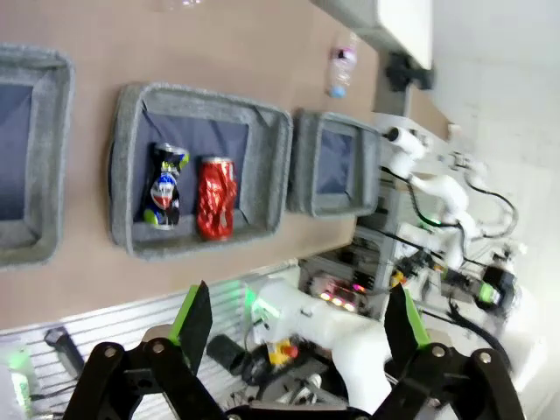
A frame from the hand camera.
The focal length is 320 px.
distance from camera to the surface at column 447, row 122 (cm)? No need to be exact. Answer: ~247 centimetres.
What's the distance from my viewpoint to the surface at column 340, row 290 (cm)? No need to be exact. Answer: ~262 centimetres.
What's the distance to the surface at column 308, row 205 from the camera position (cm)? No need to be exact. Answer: ~63 centimetres.
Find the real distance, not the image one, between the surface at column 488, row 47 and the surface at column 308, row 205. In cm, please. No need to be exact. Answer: ~305 centimetres.
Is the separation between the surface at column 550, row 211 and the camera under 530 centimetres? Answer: Yes.
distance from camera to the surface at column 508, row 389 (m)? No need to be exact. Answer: ~0.07 metres.
